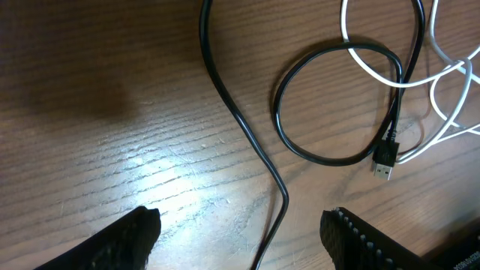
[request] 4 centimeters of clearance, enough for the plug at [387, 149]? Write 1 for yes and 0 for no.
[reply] 1
